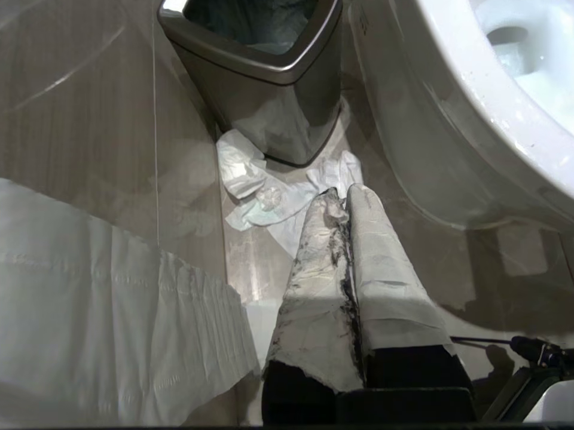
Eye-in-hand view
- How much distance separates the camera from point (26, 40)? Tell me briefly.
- About 0.297 m.
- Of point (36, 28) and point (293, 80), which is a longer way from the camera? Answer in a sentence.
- Point (293, 80) is further away.
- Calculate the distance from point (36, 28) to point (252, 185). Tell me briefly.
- Somewhere around 0.479 m.
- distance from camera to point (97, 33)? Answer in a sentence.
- The depth is 0.390 m.
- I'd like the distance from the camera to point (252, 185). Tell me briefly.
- 0.762 m or so.
